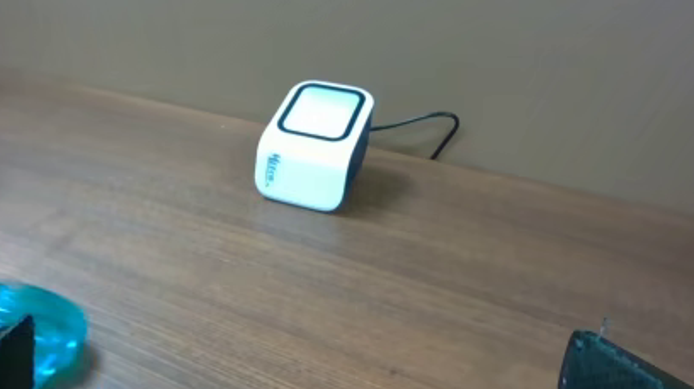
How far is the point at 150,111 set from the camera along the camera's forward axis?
0.701 meters

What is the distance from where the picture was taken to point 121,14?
2.295 feet

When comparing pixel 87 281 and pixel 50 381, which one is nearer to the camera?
pixel 50 381

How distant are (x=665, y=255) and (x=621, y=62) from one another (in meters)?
0.183

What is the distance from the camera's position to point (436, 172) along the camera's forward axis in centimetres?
61.4

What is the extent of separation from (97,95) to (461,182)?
1.655ft

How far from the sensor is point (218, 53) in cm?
67.8

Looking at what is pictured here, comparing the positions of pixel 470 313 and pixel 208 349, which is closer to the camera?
pixel 208 349

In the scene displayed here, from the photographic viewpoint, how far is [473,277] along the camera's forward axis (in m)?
0.451

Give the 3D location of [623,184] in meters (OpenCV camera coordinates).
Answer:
(0.282, -0.012, 0.594)

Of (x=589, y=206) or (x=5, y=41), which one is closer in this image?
(x=589, y=206)

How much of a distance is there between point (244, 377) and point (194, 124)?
0.411 m

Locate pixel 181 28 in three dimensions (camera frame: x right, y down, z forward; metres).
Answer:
(-0.214, -0.214, 0.680)

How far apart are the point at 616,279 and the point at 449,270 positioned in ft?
0.446

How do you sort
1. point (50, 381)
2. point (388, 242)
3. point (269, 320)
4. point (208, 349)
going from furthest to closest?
1. point (388, 242)
2. point (269, 320)
3. point (208, 349)
4. point (50, 381)

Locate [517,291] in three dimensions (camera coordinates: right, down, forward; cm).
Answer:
(12.9, 7.3, 44.2)

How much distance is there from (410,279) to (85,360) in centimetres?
23.8

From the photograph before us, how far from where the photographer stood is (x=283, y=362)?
35.0cm

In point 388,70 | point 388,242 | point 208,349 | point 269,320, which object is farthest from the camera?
point 388,70

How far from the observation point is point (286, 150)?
1.648 feet

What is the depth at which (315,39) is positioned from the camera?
0.630 m

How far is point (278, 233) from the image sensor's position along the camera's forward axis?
477 mm

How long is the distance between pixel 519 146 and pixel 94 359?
46.4cm
